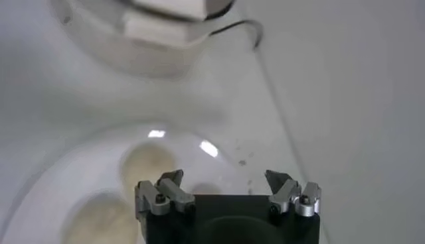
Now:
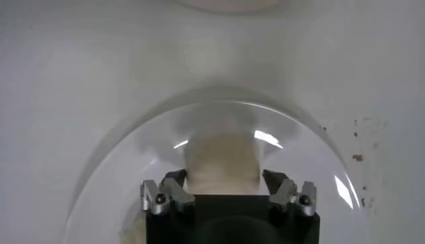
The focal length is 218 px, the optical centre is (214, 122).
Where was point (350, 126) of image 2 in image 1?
[233, 143]
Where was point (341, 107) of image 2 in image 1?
[229, 130]
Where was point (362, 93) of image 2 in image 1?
[241, 122]
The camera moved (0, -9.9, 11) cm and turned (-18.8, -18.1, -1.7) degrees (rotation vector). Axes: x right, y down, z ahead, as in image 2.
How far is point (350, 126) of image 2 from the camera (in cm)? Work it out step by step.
Same point in image 1: (233, 143)
Lens distortion: small
With the camera's turn undone = (233, 143) rotated by (18.8, 18.1, 1.7) degrees = (309, 70)
Shift in y = 70 - 126 = -56 px
Pixels from centre = 70 - 122 = -52 px
Depth = (focal length · move down - pixels from centre · move ahead) / shift = (218 · (-9.9) - (-52) · 11) / (-56) = (-2158.2 - (-572)) / (-56) = -1586.2 / (-56) = 28.3 cm
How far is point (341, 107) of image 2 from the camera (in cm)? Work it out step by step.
Same point in image 1: (229, 130)
Lens distortion: small
With the camera's turn undone = (229, 130) rotated by (18.8, 18.1, 1.7) degrees = (306, 55)
Shift in y = 55 - 107 = -52 px
Pixels from centre = 55 - 122 = -67 px
Depth = (focal length · move down - pixels from centre · move ahead) / shift = (218 · (-9.9) - (-67) · 11) / (-52) = (-2158.2 - (-737)) / (-52) = -1421.2 / (-52) = 27.3 cm
